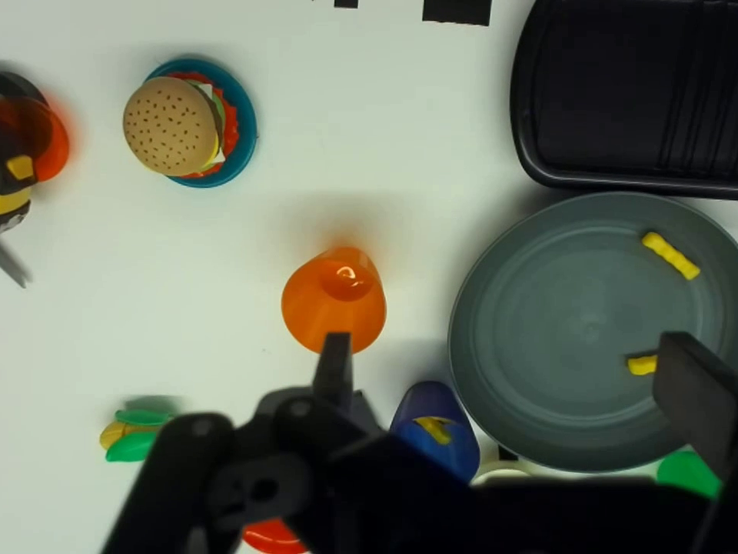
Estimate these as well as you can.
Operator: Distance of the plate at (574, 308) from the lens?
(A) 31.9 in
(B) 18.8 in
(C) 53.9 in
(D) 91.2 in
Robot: B
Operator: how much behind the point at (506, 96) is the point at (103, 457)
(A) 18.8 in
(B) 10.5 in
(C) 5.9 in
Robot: C
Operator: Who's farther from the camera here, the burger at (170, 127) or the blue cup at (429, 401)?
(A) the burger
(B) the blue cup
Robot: B
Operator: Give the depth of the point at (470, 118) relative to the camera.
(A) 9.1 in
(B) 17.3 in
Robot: B
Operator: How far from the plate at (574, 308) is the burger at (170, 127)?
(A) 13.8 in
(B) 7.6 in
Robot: A
